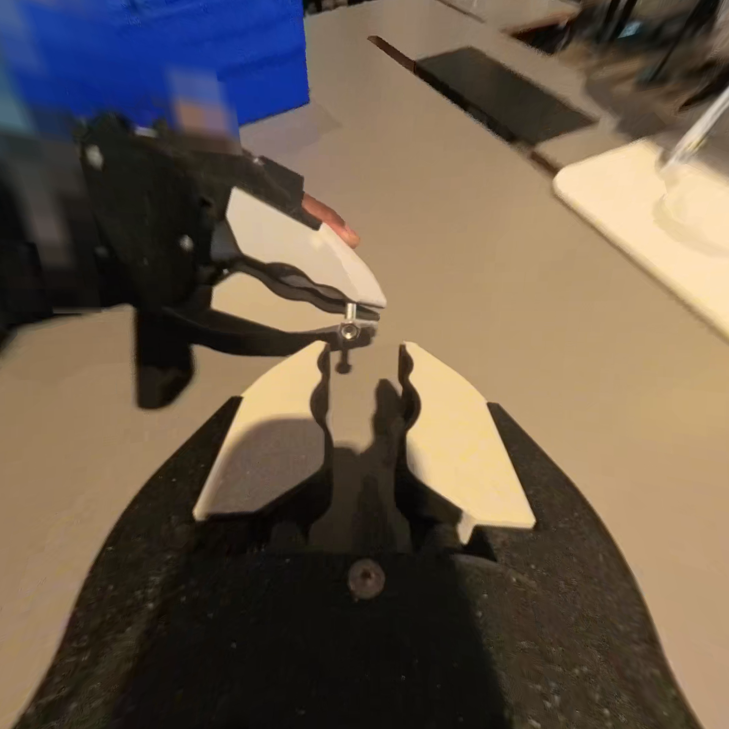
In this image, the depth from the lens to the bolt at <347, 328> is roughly 16.7 cm.
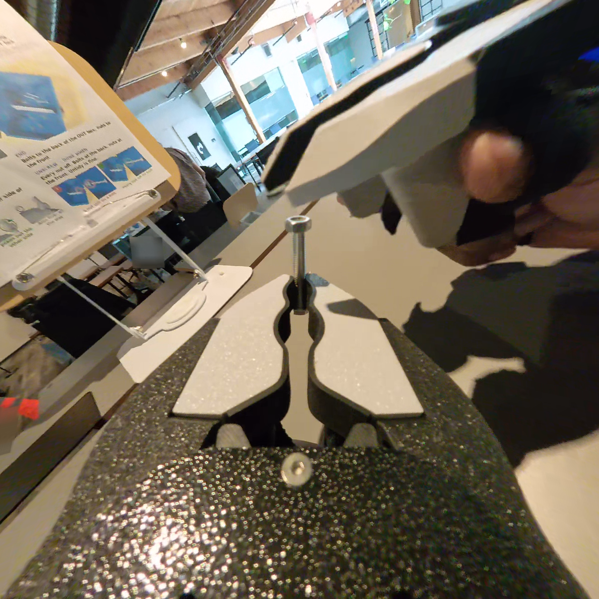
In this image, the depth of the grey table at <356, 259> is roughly 30.2 cm.
